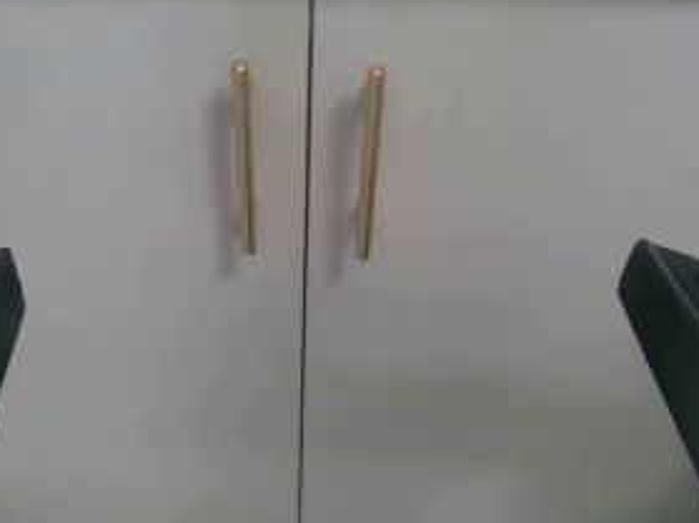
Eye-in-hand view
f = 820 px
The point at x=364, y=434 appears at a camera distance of 76 centimetres.
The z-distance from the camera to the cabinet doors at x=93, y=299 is 63 centimetres.
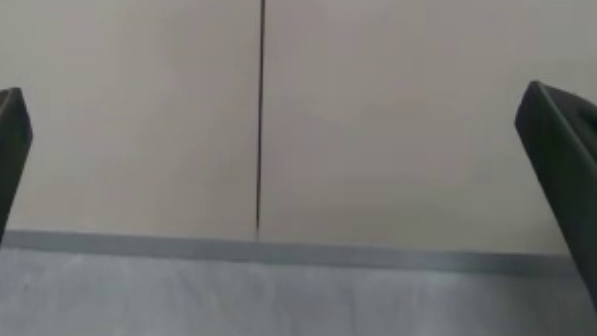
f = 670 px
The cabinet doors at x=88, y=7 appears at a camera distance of 53 centimetres.
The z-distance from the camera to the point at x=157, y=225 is 74 centimetres.
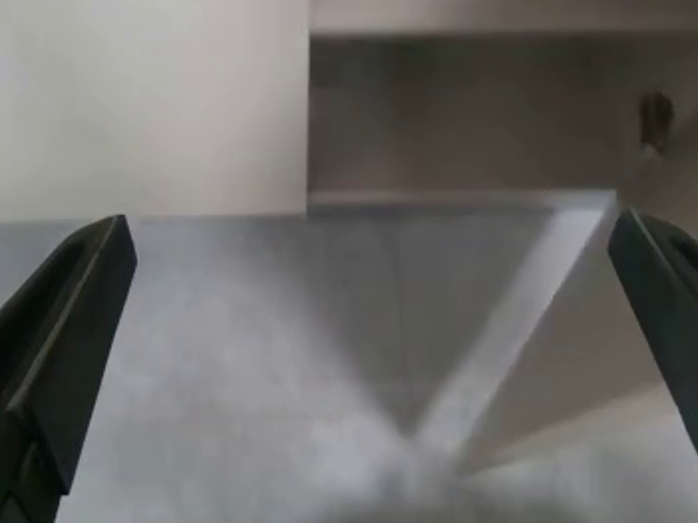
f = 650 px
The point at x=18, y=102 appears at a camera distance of 52 centimetres.
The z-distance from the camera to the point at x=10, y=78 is 49 centimetres.
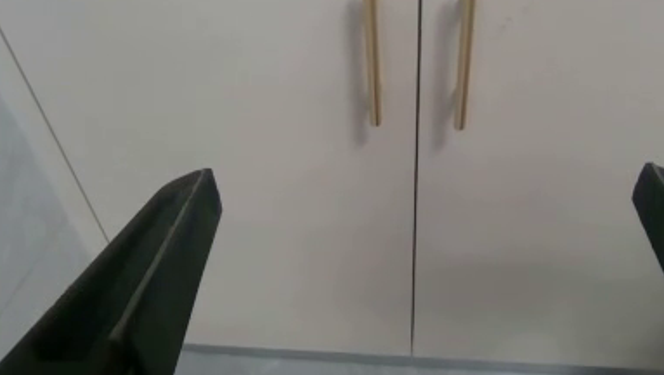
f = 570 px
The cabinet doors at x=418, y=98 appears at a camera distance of 54 centimetres.
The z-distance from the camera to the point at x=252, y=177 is 64 centimetres.
